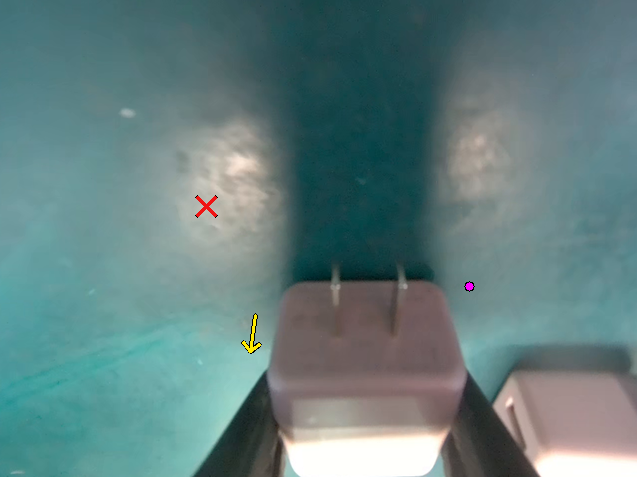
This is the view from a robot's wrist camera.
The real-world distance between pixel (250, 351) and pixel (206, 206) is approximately 5.1 cm.
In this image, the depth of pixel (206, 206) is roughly 7.6 cm.
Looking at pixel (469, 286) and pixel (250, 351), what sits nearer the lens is pixel (469, 286).
